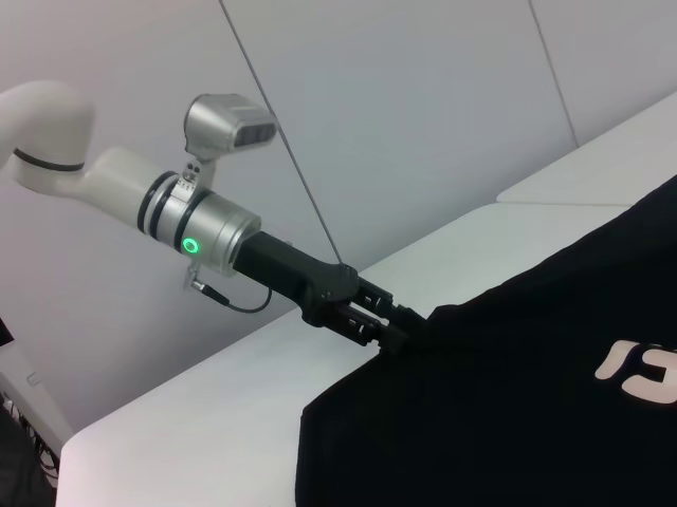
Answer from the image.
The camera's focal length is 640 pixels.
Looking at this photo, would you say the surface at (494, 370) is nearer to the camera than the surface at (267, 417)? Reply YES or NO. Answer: YES.
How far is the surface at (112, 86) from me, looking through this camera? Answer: 76.3 centimetres.
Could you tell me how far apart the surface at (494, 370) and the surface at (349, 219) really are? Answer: 48.3 centimetres.
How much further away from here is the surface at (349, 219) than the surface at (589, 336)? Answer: 46.7 centimetres.
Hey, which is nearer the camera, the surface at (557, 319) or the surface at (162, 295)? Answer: The surface at (557, 319).
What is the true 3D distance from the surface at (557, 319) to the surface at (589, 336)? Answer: 3.4 centimetres.
